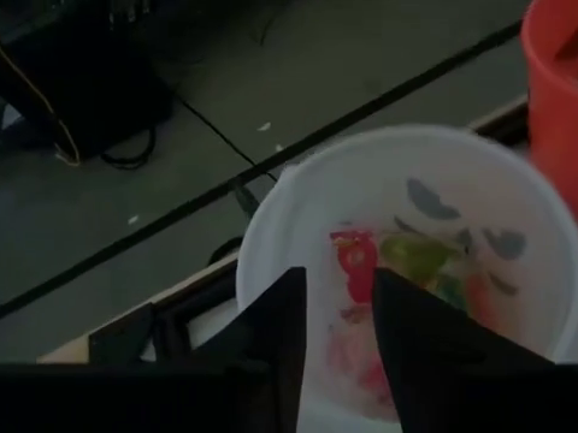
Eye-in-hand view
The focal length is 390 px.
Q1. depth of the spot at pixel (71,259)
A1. Somewhere near 1.757 m.

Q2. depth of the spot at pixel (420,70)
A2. Somewhere near 1.626 m.

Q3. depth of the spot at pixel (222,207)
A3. Somewhere near 1.590 m.

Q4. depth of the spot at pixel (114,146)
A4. Somewhere near 2.133 m.

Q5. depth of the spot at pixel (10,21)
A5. Somewhere near 1.855 m.

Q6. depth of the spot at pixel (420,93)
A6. Somewhere near 1.557 m.

